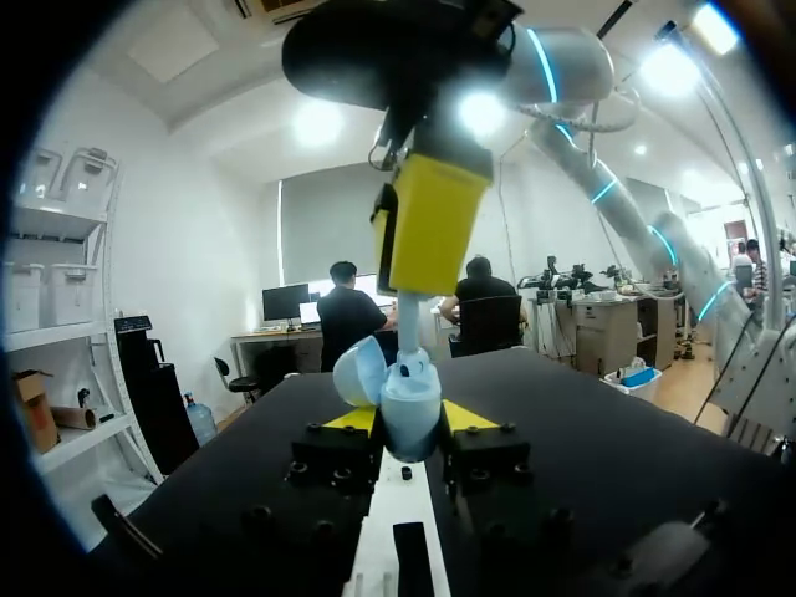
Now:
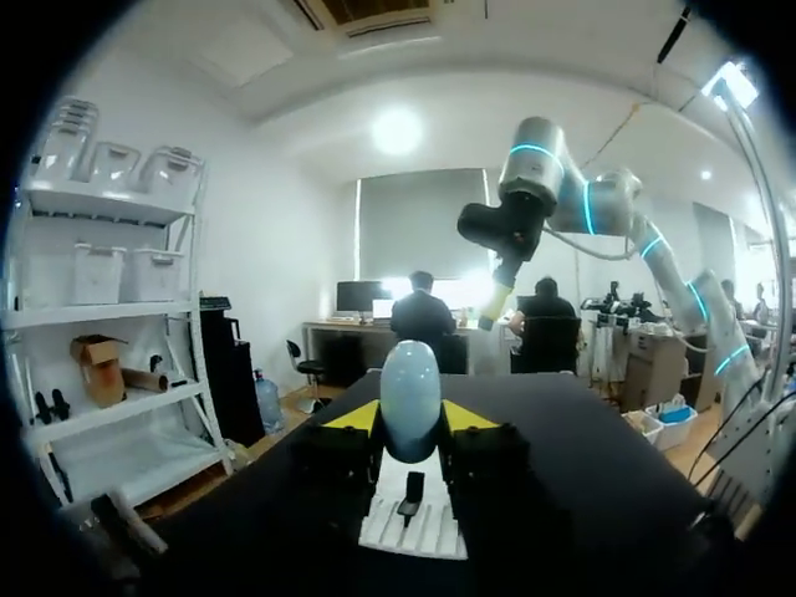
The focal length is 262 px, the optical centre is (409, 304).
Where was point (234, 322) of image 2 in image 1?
[156, 343]
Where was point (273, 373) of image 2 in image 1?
[205, 396]
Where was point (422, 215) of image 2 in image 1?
[344, 211]
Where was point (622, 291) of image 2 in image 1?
[559, 266]
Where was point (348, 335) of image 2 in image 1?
[279, 345]
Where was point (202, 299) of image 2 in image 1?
[121, 319]
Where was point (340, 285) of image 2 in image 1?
[265, 293]
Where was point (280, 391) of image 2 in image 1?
[215, 414]
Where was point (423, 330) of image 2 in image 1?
[350, 327]
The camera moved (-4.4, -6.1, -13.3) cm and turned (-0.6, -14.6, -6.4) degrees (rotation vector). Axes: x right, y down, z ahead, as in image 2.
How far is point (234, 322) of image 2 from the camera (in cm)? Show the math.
In image 1: (156, 343)
Lens distortion: too large to triangulate
Depth by eye: about 147.3 cm
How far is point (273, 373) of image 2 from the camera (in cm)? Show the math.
In image 1: (205, 396)
Lens distortion: too large to triangulate
Depth by eye: about 207.9 cm
